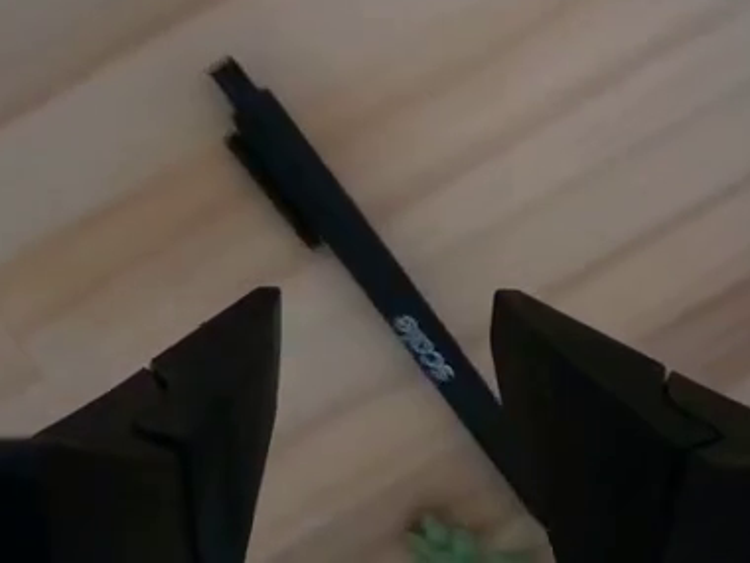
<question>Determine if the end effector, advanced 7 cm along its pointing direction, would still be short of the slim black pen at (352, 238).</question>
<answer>no</answer>
